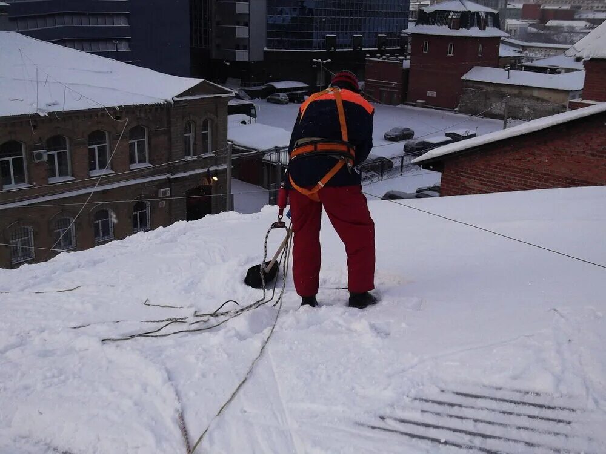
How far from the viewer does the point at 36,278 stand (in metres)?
5.58

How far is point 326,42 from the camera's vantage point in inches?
1886

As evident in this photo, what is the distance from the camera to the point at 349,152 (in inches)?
157

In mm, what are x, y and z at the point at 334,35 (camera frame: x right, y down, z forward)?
(2564, -15455, 48281)

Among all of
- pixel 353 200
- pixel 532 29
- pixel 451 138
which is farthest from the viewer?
pixel 532 29

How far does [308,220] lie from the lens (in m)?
4.12

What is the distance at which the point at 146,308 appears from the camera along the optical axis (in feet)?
14.2

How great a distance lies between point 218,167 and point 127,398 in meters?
18.2

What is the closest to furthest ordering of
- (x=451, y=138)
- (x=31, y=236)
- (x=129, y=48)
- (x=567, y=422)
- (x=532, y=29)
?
(x=567, y=422)
(x=31, y=236)
(x=451, y=138)
(x=129, y=48)
(x=532, y=29)

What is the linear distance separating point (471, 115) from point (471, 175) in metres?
30.9

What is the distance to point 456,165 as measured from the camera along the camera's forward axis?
385 inches

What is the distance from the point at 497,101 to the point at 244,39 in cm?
1917

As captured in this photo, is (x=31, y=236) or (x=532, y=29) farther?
(x=532, y=29)

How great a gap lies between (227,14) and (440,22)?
15991mm

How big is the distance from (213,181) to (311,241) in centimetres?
1711

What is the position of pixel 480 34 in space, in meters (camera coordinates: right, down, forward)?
(11.89, -12.95, 40.19)

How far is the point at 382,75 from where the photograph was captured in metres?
43.8

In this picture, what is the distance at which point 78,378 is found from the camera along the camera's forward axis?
3.10 metres

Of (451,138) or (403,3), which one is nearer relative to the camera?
(451,138)

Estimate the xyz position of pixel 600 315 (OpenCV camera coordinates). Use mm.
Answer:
(1735, 517, 3490)

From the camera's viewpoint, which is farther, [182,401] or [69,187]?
[69,187]

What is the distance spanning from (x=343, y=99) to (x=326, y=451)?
2325 mm

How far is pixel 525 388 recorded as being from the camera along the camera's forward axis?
2.91 m
